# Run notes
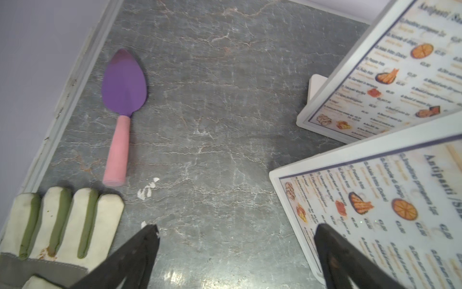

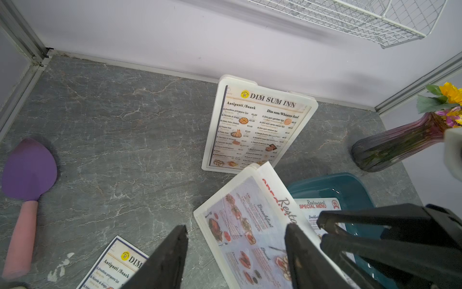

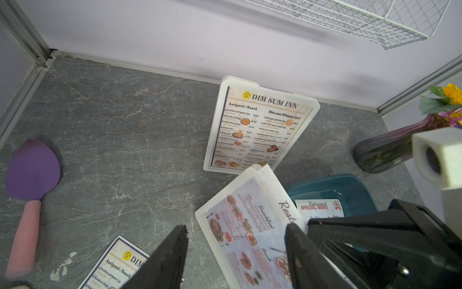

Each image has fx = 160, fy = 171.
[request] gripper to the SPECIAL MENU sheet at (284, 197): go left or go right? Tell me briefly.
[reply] Easy: right.
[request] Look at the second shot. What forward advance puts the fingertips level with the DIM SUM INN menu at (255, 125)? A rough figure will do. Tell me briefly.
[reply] I'd say 21 centimeters.
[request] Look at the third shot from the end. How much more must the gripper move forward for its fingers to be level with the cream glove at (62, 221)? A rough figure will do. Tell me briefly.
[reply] It's 10 centimeters.
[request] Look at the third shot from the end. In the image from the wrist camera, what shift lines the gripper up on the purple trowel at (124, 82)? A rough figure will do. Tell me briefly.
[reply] Go 18 centimeters left and 5 centimeters up.
